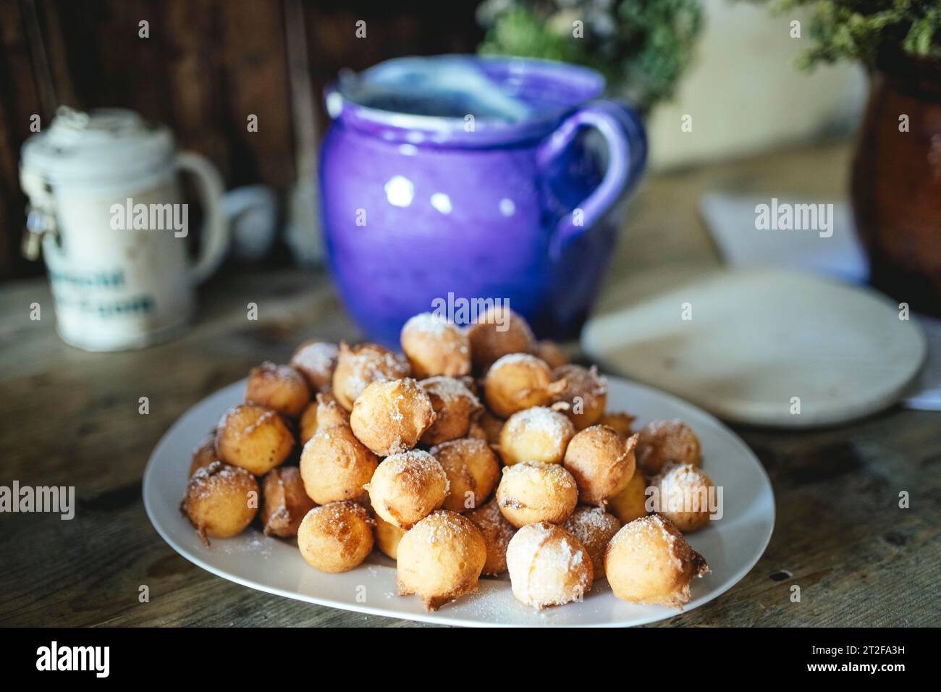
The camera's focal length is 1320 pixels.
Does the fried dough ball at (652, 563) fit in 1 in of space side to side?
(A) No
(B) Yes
A
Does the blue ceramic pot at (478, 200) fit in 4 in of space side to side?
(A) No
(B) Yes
A
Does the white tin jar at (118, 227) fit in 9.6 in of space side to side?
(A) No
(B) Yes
B
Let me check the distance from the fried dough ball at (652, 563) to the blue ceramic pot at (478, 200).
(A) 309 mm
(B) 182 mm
A
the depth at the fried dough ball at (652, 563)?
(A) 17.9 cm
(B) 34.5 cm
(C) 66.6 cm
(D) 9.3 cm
C
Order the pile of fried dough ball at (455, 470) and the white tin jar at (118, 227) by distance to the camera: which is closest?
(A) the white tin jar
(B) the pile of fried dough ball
B
